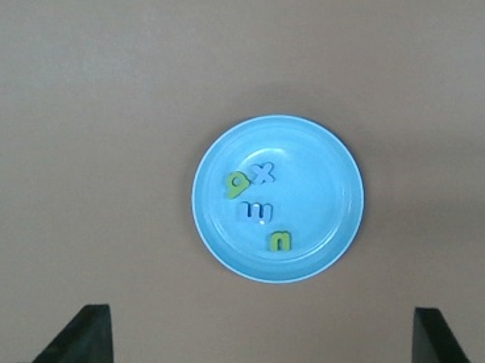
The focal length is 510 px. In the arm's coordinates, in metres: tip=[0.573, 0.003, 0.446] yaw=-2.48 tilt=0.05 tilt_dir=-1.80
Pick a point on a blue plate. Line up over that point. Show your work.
Blue plate: at (277, 184)
Going straight down, the gripper lands at: (272, 174)
Offset right in the picture ~ 0.005 m
Offset up in the picture ~ -0.013 m
Picture right, in the arm's axes = (cos(yaw), sin(yaw)) = (cos(-2.48), sin(-2.48)) = (-0.789, -0.614)
Picture up, in the arm's axes = (-sin(yaw), cos(yaw)) = (0.614, -0.789)
Move = offset right * picture right + offset up * picture up = 0.005 * (-0.789, -0.614) + (-0.013) * (0.614, -0.789) = (-0.012, 0.007) m
New position = tip + move = (0.573, 0.003) + (-0.012, 0.007) = (0.561, 0.010) m
Distance to move = sqrt((-0.012)**2 + 0.007**2) = 0.014 m
Lined up before moving (within 0.02 m)? 0.014 < 0.02, so yes
